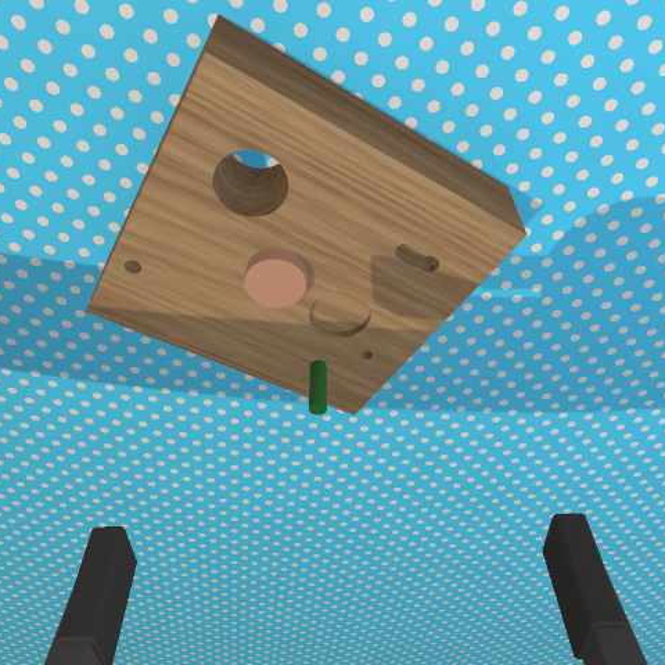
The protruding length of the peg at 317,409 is 27 mm.
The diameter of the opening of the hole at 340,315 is 27 mm.
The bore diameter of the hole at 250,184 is 28 mm.
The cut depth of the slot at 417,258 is 11 mm.
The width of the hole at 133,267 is 7 mm.
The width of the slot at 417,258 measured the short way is 8 mm.
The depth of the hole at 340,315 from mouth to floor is 4 mm.
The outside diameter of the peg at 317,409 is 8 mm.
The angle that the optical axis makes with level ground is 47°.
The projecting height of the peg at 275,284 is 8 mm.
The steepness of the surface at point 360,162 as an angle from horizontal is 0°.
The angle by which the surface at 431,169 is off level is 90°.
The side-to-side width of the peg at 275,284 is 25 mm.
